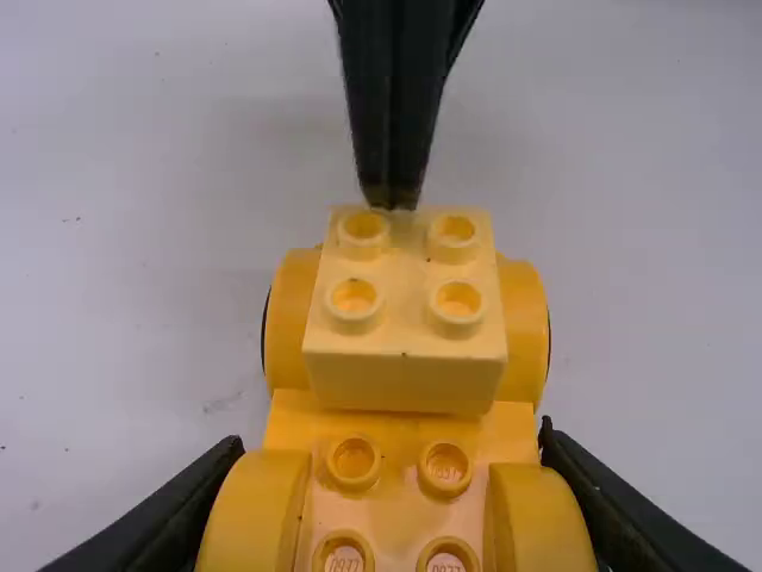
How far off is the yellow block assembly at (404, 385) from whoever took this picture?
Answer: 7.7 centimeters
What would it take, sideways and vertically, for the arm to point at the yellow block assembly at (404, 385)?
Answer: 0.2 centimeters to the right, 2.5 centimeters up
